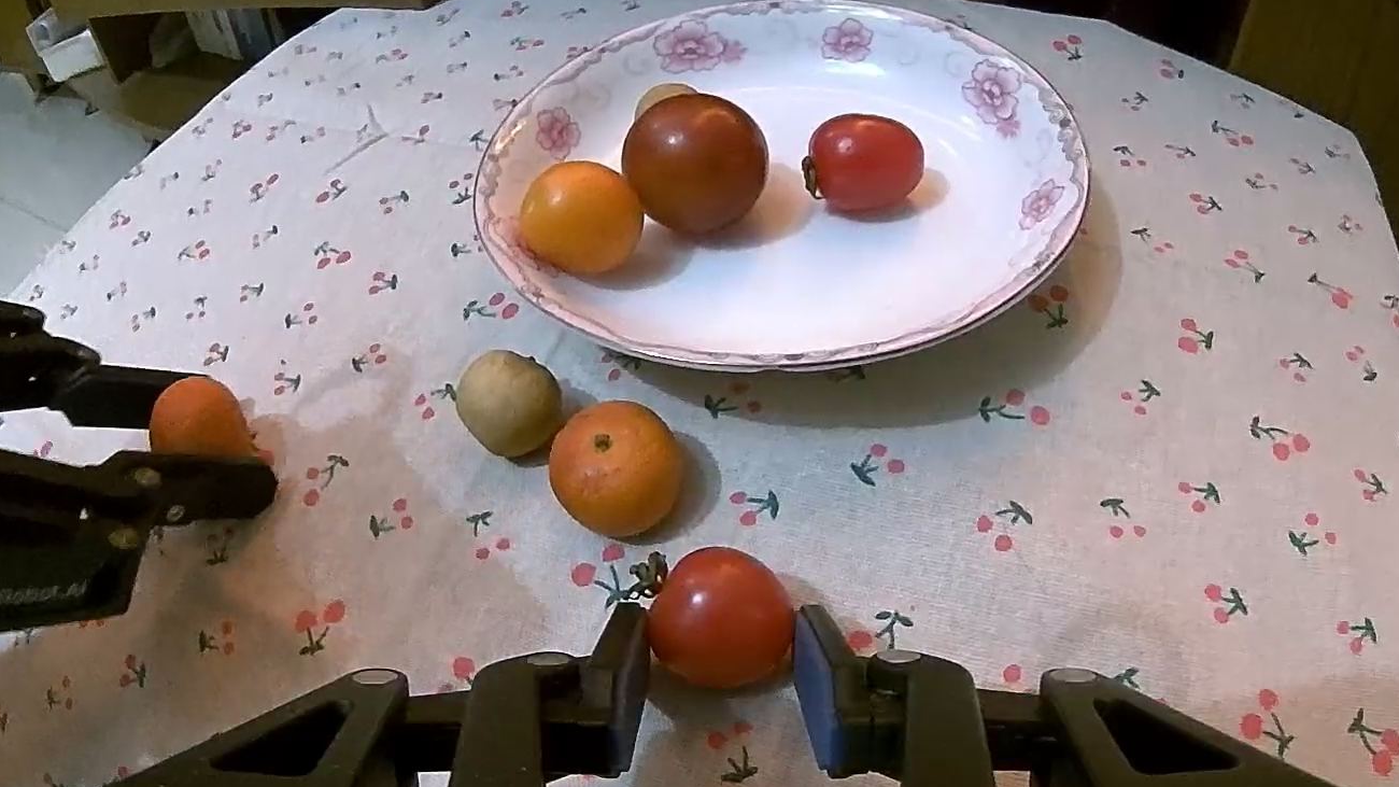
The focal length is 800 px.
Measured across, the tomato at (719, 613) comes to 2.6 cm.
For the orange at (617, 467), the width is 3.2 cm.
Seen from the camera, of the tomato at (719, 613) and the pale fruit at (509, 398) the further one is the pale fruit.
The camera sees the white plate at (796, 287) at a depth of 22.6 cm.
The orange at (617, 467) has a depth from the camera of 17.7 cm.
